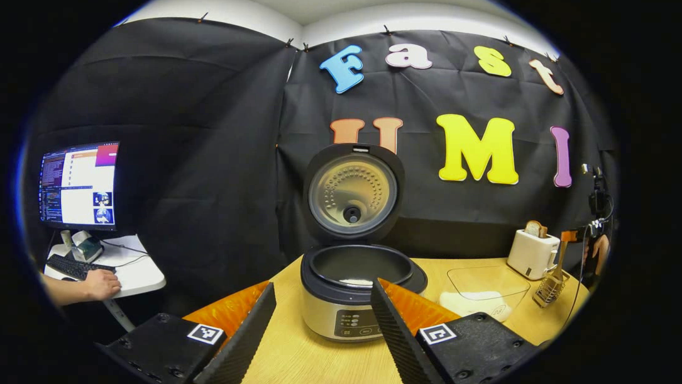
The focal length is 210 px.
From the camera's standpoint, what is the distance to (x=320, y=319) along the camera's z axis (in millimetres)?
236

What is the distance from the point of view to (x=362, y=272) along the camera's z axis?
390 mm

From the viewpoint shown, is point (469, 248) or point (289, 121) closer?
point (469, 248)

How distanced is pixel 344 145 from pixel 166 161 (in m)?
0.73

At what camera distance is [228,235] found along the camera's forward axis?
2.501 ft

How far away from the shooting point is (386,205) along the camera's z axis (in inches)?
17.38

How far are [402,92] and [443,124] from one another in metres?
0.25

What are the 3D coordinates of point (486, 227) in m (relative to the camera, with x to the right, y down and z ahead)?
(0.565, 0.145, 0.606)

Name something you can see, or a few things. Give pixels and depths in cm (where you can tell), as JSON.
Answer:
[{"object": "clear container", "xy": [483, 286]}, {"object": "holder", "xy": [550, 286]}, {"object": "rice cooker", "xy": [339, 309], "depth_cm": 22.1}, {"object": "monitor", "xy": [79, 182]}, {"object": "white toaster", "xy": [533, 252]}]

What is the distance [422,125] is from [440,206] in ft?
1.19

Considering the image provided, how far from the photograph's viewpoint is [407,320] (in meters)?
0.08

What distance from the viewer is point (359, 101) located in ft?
2.75

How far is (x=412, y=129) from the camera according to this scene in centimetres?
73.2

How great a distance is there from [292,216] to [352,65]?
0.93 metres

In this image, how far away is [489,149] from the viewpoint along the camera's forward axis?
1.897 ft

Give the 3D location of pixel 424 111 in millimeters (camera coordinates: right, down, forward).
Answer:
(344, -376, 703)

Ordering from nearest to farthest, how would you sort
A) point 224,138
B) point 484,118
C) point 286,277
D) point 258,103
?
point 286,277, point 484,118, point 224,138, point 258,103

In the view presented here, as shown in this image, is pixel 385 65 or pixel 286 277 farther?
pixel 385 65
